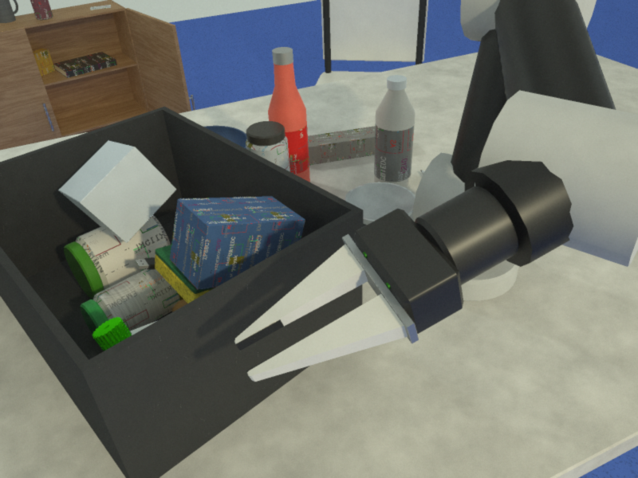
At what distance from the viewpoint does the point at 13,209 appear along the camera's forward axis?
708 mm

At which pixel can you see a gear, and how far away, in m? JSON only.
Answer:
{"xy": [111, 333], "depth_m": 0.498}

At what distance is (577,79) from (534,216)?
0.445 ft

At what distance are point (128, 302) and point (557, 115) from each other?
0.49m

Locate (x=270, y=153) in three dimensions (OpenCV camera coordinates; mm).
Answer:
(-69, -123, 782)

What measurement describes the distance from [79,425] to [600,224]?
0.52 metres

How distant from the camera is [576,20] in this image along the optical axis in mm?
492

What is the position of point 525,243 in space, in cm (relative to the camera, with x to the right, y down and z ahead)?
(14.3, 0.3, 37.9)

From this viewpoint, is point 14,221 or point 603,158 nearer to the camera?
point 603,158

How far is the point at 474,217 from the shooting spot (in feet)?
1.23

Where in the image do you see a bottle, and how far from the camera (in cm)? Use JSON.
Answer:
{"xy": [290, 111], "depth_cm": 82.9}

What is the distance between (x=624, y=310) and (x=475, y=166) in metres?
0.26

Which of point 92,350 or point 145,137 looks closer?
point 92,350

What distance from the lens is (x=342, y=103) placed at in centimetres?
121.8

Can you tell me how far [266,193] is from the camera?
67.6cm

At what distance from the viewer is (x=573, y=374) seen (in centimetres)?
59.4

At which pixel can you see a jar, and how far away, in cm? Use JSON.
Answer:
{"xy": [112, 256], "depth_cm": 68.1}

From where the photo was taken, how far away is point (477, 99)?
615mm

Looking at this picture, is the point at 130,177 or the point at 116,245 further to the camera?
the point at 116,245

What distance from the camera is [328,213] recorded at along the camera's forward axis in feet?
1.96
